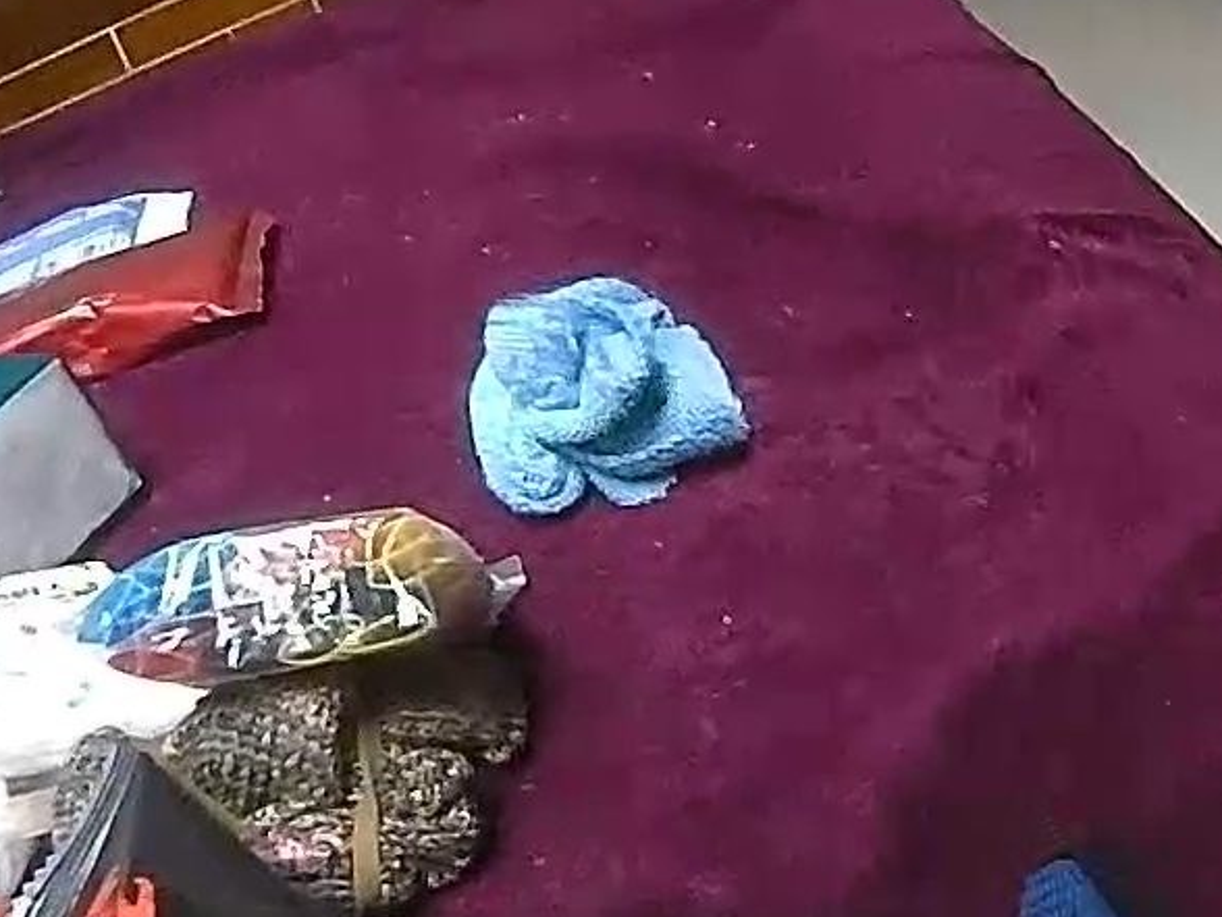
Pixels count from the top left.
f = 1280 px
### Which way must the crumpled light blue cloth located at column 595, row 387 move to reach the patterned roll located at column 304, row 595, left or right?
left

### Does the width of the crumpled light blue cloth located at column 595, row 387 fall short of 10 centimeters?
yes

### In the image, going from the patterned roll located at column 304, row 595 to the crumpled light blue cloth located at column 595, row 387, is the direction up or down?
up

